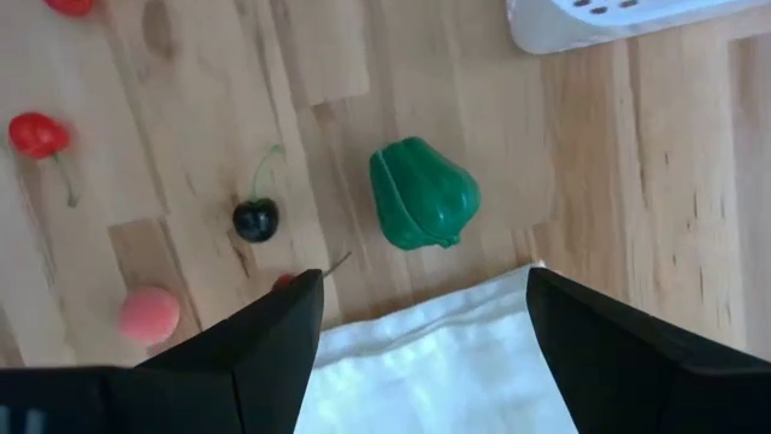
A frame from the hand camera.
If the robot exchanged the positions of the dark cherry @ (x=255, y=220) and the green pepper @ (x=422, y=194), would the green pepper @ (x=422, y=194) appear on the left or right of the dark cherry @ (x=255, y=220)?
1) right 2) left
2
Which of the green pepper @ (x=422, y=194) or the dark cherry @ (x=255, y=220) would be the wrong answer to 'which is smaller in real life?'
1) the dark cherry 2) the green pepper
2
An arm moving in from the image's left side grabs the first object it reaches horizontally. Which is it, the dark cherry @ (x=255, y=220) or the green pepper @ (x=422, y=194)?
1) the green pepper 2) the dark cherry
2
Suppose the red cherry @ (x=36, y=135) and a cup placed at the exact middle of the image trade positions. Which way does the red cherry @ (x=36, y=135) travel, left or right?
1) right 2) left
1
